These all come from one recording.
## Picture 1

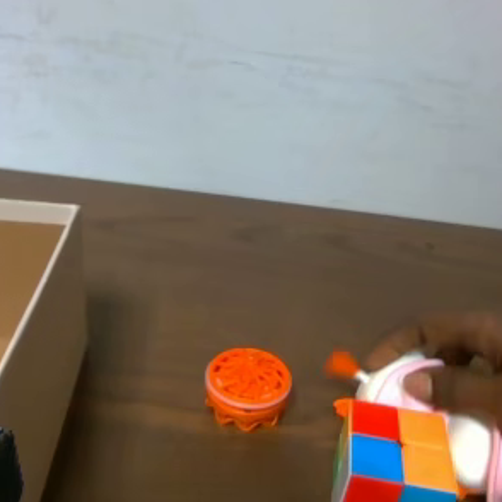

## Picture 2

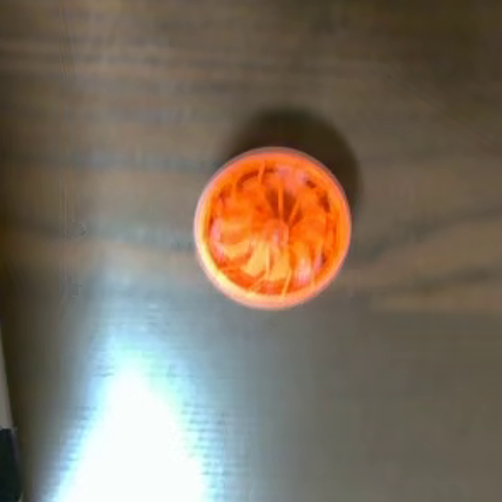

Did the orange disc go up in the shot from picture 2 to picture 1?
no
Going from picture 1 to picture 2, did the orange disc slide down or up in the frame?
up
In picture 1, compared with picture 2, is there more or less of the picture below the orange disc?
less
